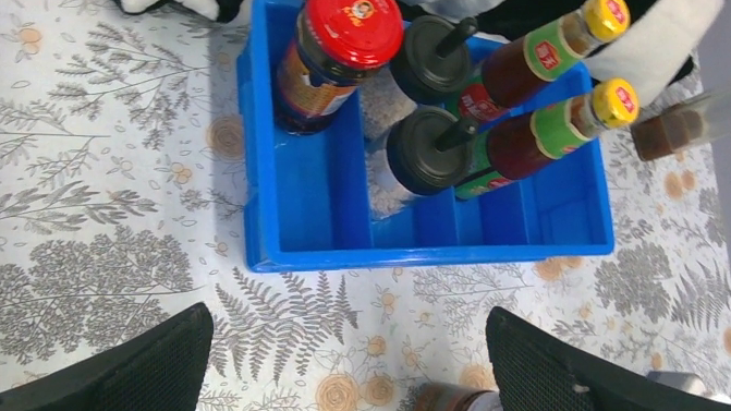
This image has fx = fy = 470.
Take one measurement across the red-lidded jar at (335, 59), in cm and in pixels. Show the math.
Physical size ≈ 5.9 cm
Edge pixels: (291, 42), (372, 74)
Apparent size = √((372 − 291)² + (74 − 42)²) = 87 px
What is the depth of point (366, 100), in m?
0.405
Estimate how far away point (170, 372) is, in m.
0.114
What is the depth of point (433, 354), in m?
0.450
